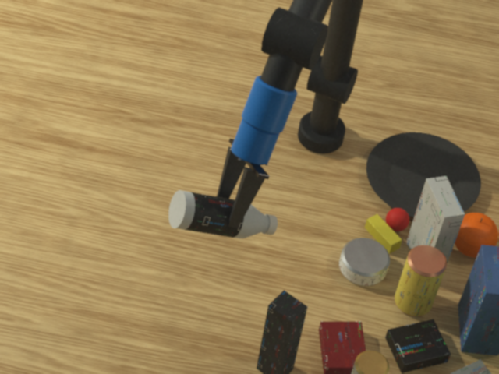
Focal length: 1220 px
Prompt: How far into the scene is the plate at (417, 162), counting from the camera? A rough figure will do. Don't use digits.
Response: two hundred thirty-one centimetres

Prompt: How far into the scene is the block at (383, 233), counting from the camera? A rough figure will do. Don't use digits.
Response: two hundred sixteen centimetres

Prompt: How far into the scene is the bottle at (216, 216), counting from the camera? A rough figure will do. Don't use digits.
Response: one hundred seventy-seven centimetres

Prompt: How far into the scene is the spot at pixel (24, 298), counting from the camera? A rough figure will do. Don't use digits.
Response: two hundred three centimetres

Prompt: How far into the scene is the box at (481, 305), counting from the camera? A rough figure will do. Don't use digits.
Response: one hundred ninety-four centimetres

